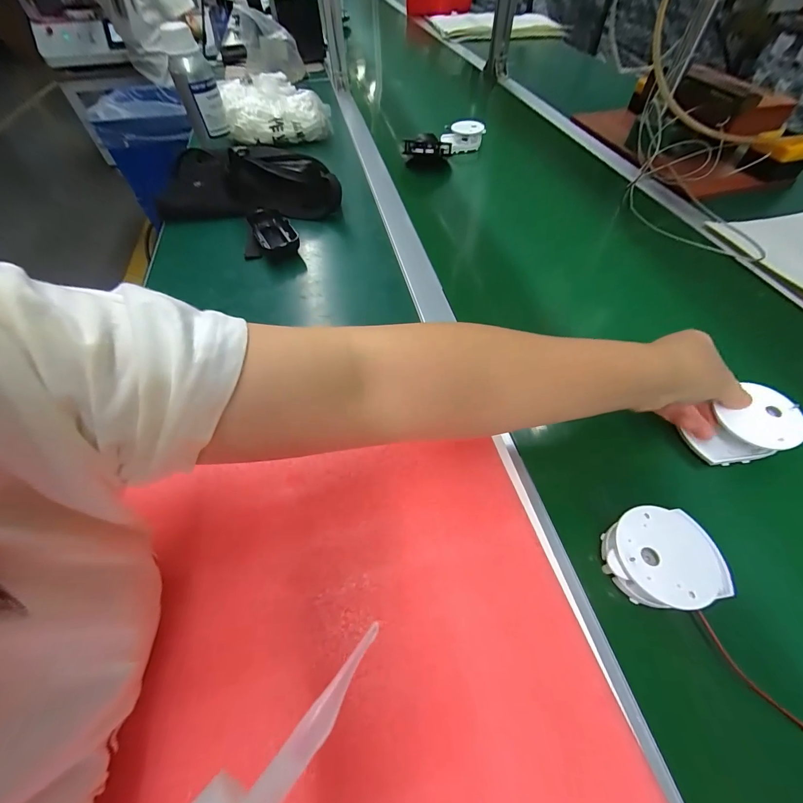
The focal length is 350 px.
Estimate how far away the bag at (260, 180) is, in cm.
59.4
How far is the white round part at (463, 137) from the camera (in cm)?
72.7
